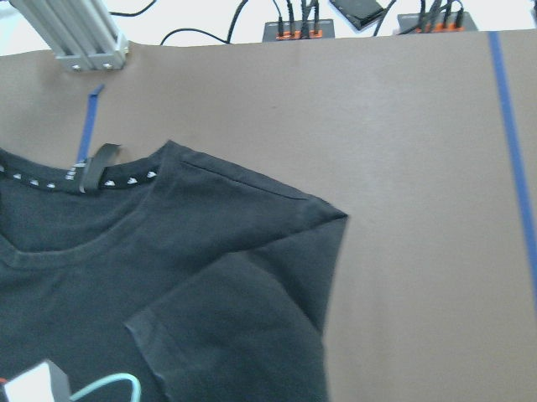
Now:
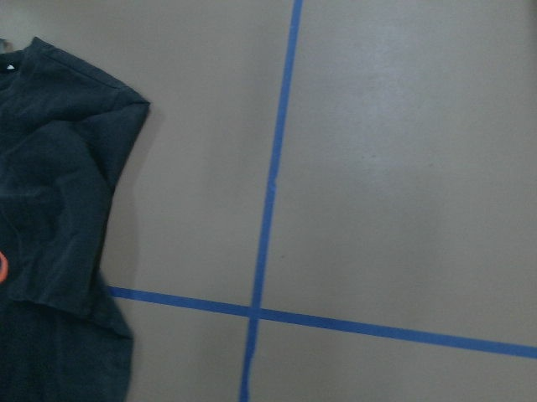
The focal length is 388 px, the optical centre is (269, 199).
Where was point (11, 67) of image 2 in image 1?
[133, 181]
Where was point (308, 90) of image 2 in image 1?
out of view
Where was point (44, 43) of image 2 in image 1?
[182, 146]
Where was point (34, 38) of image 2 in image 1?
[168, 142]
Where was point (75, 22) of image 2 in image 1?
[211, 116]
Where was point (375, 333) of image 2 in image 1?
out of view
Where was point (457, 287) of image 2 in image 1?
out of view
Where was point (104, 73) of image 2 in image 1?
[273, 180]
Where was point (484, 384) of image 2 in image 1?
out of view
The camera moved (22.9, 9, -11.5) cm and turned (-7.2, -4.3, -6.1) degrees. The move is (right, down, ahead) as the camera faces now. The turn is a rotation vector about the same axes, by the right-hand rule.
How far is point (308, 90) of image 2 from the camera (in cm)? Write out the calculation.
Same point in image 1: out of view, so can't triangulate
Depth ≈ 42.2 cm
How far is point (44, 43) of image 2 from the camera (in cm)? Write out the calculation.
Same point in image 1: (182, 146)
Lens distortion: small
With the camera's turn undone = (182, 146) rotated by (7.2, 4.3, 6.1) degrees = (219, 89)
Disparity in x = 219 - 44 = 175 px
Pixels from centre = 219 - 269 = -50 px
Depth = (focal length · move right - pixels from centre · move ahead) / disparity = (388 · 22.9 - (-50) · (-11.5)) / 175 = (8885.2 - 575) / 175 = 8310.2 / 175 = 47.5 cm
